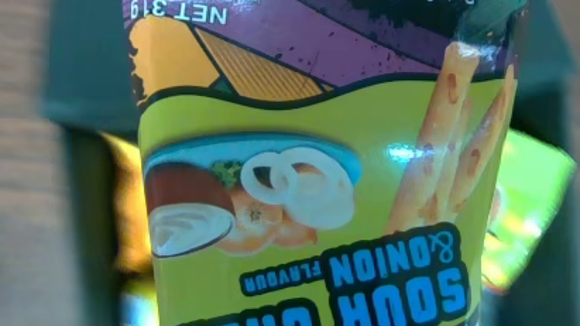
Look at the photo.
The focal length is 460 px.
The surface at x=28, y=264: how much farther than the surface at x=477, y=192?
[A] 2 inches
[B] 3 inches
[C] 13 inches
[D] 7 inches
D
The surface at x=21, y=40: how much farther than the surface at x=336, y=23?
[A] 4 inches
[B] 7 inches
B
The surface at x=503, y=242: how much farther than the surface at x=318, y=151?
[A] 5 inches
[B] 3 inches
A
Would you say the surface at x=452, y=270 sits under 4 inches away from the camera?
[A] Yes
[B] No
A
